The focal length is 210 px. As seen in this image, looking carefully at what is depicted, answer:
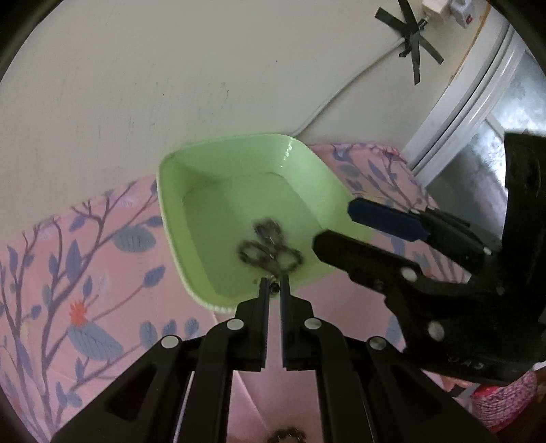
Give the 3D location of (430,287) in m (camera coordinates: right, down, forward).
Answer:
(0.062, 0.022, 0.063)

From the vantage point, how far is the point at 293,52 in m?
0.150

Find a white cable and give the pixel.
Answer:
[313, 116]

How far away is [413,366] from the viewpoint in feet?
0.170

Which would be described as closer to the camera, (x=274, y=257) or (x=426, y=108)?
(x=274, y=257)

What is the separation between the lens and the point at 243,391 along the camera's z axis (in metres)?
0.136

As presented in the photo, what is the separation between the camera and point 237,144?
224mm

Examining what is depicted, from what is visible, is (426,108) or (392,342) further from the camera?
(426,108)

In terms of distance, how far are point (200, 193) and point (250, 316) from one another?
0.176 meters

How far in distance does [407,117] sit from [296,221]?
0.361m

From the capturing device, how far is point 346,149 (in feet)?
1.093

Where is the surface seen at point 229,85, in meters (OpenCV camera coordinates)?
(-0.042, -0.139, 0.160)

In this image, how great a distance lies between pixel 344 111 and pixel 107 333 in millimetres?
389

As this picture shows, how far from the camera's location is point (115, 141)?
5.75 inches

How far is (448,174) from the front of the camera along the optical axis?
0.385 m

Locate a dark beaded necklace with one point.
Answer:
(270, 250)

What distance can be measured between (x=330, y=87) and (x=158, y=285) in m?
0.289

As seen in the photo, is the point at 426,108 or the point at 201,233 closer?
the point at 201,233

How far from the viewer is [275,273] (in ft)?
0.650

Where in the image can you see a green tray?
[177, 211]
